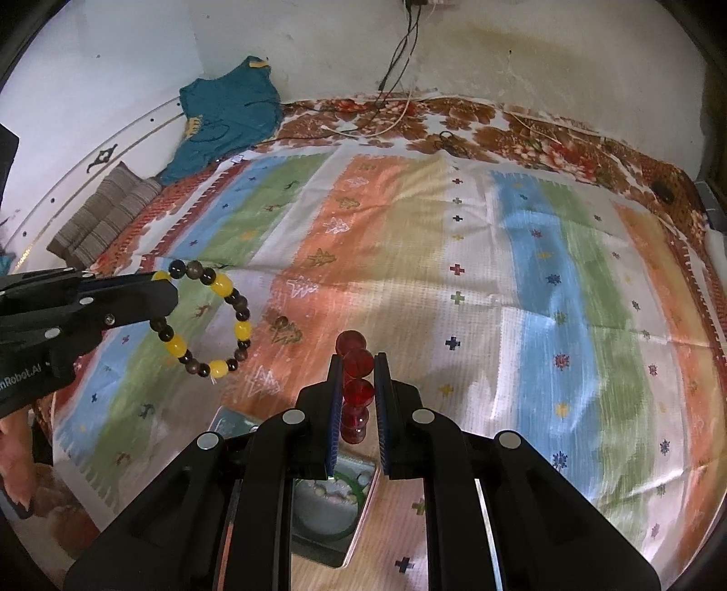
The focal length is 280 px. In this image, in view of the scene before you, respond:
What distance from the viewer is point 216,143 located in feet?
2.27

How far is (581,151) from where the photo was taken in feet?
1.75

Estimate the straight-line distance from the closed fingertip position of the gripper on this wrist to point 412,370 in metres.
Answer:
0.16

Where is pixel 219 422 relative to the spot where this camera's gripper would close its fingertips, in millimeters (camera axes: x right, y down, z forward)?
(-124, 70, 70)

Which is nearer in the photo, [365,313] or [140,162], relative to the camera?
[365,313]

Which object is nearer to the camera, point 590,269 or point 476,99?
point 590,269

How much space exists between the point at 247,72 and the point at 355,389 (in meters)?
1.19

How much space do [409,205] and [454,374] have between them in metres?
0.30

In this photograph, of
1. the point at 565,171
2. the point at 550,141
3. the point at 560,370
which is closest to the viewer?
the point at 560,370

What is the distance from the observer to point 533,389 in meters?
0.24

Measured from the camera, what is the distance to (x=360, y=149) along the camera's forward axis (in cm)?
60.9

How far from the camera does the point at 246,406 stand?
26.2 cm

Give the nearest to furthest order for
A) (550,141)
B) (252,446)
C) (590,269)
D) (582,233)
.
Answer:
(252,446) < (590,269) < (582,233) < (550,141)

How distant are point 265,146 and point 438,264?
66.0 cm

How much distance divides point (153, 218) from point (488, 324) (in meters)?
0.76

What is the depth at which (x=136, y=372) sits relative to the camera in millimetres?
282

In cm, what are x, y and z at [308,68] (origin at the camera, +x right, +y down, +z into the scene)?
(-19.7, -83.6, 75.1)

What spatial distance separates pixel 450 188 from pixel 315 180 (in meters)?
0.27

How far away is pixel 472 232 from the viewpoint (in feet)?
1.29

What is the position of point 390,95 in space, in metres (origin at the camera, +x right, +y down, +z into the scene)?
(0.095, -0.678, 0.758)

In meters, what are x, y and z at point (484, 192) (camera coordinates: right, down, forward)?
(0.228, -0.198, 0.463)

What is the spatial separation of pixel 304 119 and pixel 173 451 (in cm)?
91.5

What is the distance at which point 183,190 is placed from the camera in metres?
0.61

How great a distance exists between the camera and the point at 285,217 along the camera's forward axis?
46.0 cm

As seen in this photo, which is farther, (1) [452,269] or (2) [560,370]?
(1) [452,269]

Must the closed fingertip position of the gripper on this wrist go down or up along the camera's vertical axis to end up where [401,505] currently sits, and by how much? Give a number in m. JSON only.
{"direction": "down", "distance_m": 0.140}

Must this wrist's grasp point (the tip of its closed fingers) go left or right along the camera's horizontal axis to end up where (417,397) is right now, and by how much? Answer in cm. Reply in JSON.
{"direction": "right", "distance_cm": 1.8}
